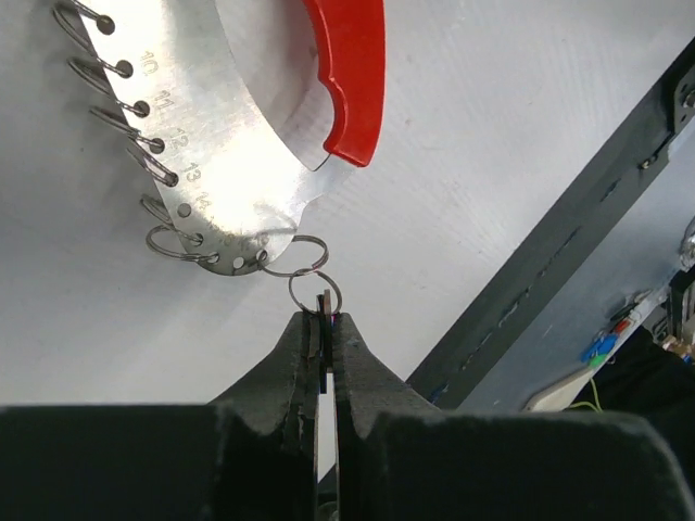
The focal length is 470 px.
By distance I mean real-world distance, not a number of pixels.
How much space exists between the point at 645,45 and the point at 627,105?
0.041m

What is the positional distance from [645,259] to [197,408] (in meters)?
0.651

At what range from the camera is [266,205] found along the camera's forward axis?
6.35 inches

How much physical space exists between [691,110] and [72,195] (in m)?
0.443

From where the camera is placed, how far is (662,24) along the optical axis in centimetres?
29.1

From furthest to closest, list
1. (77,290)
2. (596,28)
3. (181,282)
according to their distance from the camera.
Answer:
(596,28) > (181,282) > (77,290)

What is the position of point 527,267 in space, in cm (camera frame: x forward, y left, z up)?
(37.8, -14.3, -0.6)

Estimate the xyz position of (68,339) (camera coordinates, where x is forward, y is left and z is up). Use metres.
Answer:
(0.172, 0.104, -0.029)

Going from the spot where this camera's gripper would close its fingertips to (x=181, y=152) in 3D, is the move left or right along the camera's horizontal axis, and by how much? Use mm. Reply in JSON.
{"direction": "left", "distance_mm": 42}

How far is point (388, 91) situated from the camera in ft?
0.636

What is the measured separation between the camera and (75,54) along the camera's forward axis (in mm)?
124

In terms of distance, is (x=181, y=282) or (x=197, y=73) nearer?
(x=197, y=73)

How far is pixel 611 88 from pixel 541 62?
8.8 cm

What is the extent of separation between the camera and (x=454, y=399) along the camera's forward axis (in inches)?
17.67

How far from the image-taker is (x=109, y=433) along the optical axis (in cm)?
3.2

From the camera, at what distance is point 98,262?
0.531ft

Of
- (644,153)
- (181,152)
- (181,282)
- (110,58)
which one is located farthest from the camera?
(644,153)

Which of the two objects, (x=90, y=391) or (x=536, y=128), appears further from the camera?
(x=536, y=128)

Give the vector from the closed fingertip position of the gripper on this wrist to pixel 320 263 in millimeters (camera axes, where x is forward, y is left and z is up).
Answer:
(79, 7, 18)

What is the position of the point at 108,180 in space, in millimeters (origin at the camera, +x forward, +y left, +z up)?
(148, 77, 26)

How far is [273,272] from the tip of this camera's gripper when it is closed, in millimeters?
71

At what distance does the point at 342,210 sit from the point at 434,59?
0.246 ft

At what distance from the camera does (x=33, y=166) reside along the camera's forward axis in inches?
5.25

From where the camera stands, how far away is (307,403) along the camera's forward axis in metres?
0.077

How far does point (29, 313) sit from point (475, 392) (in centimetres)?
41.2

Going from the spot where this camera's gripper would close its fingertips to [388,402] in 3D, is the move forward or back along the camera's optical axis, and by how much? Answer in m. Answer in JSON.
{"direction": "back", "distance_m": 0.070}

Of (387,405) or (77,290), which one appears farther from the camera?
(77,290)
